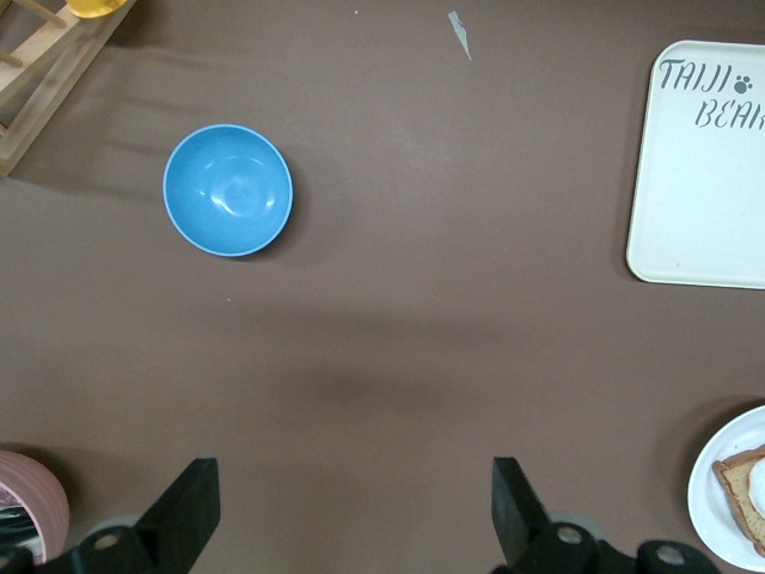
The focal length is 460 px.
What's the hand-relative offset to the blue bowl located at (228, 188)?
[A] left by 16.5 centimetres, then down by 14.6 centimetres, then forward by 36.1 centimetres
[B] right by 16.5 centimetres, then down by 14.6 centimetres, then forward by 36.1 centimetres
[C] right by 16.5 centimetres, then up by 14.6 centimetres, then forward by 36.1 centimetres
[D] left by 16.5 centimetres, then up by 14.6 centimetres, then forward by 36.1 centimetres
[D] left by 16.5 centimetres, then up by 14.6 centimetres, then forward by 36.1 centimetres
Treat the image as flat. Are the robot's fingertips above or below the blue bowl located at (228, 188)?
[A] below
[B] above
[A] below
